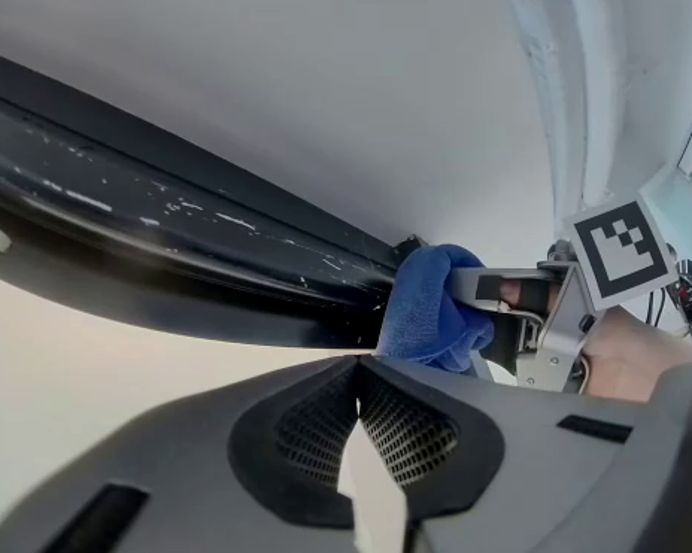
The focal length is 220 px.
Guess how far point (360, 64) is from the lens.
The depth is 13.8 centimeters.
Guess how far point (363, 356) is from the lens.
The depth is 10.8 centimeters.
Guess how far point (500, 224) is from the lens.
The depth is 38.5 centimeters.
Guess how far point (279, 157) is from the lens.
The depth is 20.8 centimeters.
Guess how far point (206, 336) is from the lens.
The depth is 11.9 centimeters.
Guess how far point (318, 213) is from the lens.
The depth is 27.2 centimeters.
